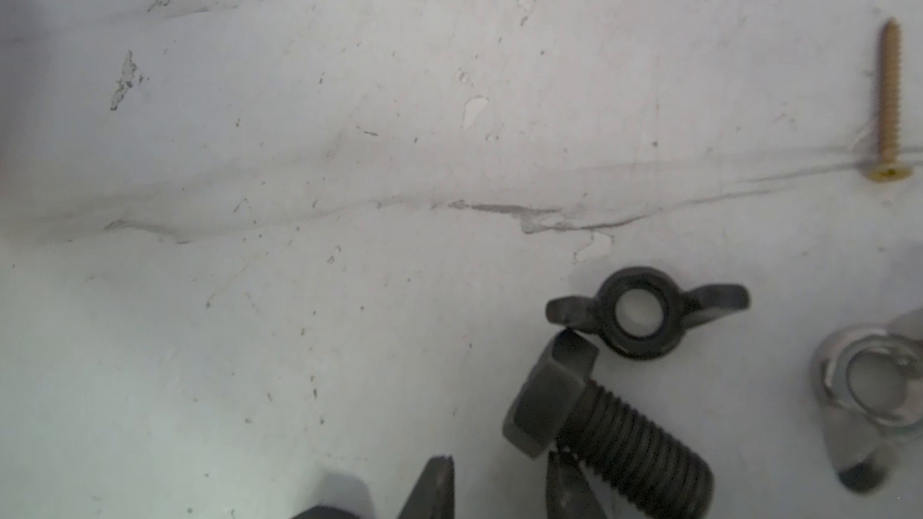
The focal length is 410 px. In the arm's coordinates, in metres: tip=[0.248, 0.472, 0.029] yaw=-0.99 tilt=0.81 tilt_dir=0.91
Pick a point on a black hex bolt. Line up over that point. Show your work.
Black hex bolt: pixel (607, 431)
Spot straight below the gripper: (504, 466)
Offset right in the picture ≈ 0.027 m
Offset up in the picture ≈ 0.010 m
Picture right, in the arm's axes = (cos(yaw), sin(yaw)) = (cos(-0.99), sin(-0.99)) = (0.549, -0.836)
Picture up, in the arm's axes = (-sin(yaw), cos(yaw)) = (0.836, 0.549)
Move = offset right · picture right + offset up · picture up = 0.027 · (0.549, -0.836) + 0.010 · (0.836, 0.549) = (0.023, -0.017) m
New position = tip + move = (0.248, 0.472) + (0.023, -0.017) = (0.271, 0.455) m
Length of the move = √(0.023² + (-0.017)²) = 0.029 m
Lined up already (within 0.02 m)? 0.029 ≥ 0.02, so no
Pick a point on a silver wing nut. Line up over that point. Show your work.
Silver wing nut: pixel (889, 388)
Spot straight below the gripper: (504, 466)
Offset right in the picture ≈ 0.081 m
Offset up in the picture ≈ 0.018 m
Picture right, in the arm's axes = (cos(yaw), sin(yaw)) = (cos(-0.99), sin(-0.99)) = (0.549, -0.836)
Picture up, in the arm's axes = (-sin(yaw), cos(yaw)) = (0.836, 0.549)
Move = offset right · picture right + offset up · picture up = 0.081 · (0.549, -0.836) + 0.018 · (0.836, 0.549) = (0.060, -0.058) m
New position = tip + move = (0.248, 0.472) + (0.060, -0.058) = (0.308, 0.414) m
Length of the move = √(0.060² + (-0.058)²) = 0.083 m
Lined up already (within 0.02 m)? 0.083 ≥ 0.02, so no
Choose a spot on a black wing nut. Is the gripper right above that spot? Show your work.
Black wing nut: pixel (648, 308)
Spot straight below the gripper: (504, 466)
Offset right in the picture ≈ 0.038 m
Offset up in the picture ≈ 0.034 m
Picture right, in the arm's axes = (cos(yaw), sin(yaw)) = (cos(-0.99), sin(-0.99)) = (0.549, -0.836)
Picture up, in the arm's axes = (-sin(yaw), cos(yaw)) = (0.836, 0.549)
Move = offset right · picture right + offset up · picture up = 0.038 · (0.549, -0.836) + 0.034 · (0.836, 0.549) = (0.049, -0.013) m
New position = tip + move = (0.248, 0.472) + (0.049, -0.013) = (0.297, 0.459) m
Length of the move = √(0.049² + (-0.013)²) = 0.051 m
Lined up (within 0.02 m)? 0.051 ≥ 0.02, so no
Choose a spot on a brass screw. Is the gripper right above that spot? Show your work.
Brass screw: pixel (889, 99)
Spot straight below the gripper: (504, 466)
Offset right in the picture ≈ 0.094 m
Offset up in the picture ≈ 0.076 m
Picture right, in the arm's axes = (cos(yaw), sin(yaw)) = (cos(-0.99), sin(-0.99)) = (0.549, -0.836)
Picture up, in the arm's axes = (-sin(yaw), cos(yaw)) = (0.836, 0.549)
Move = offset right · picture right + offset up · picture up = 0.094 · (0.549, -0.836) + 0.076 · (0.836, 0.549) = (0.115, -0.037) m
New position = tip + move = (0.248, 0.472) + (0.115, -0.037) = (0.363, 0.435) m
Length of the move = √(0.115² + (-0.037)²) = 0.121 m
Lined up (within 0.02 m)? 0.121 ≥ 0.02, so no
